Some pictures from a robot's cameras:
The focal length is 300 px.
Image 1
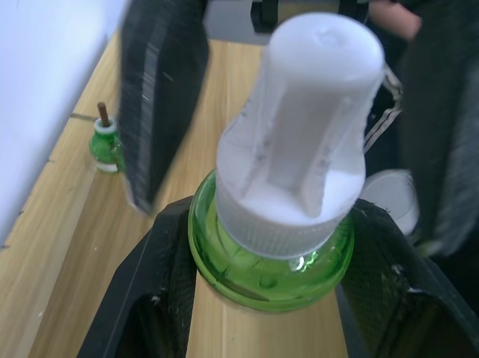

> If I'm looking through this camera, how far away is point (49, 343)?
22.4cm.
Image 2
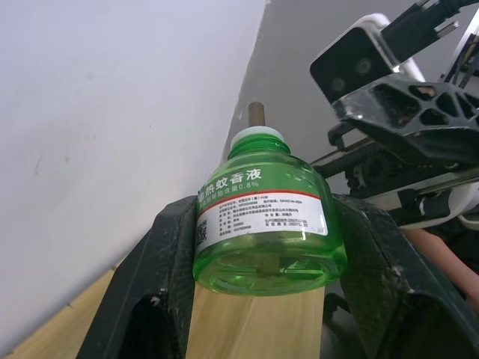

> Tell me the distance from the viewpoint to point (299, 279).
8.7cm.
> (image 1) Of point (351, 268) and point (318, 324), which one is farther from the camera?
Point (318, 324).
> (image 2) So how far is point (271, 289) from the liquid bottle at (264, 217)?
3.4cm.
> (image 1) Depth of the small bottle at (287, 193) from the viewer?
5.6cm.
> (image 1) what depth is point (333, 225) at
6.4cm.
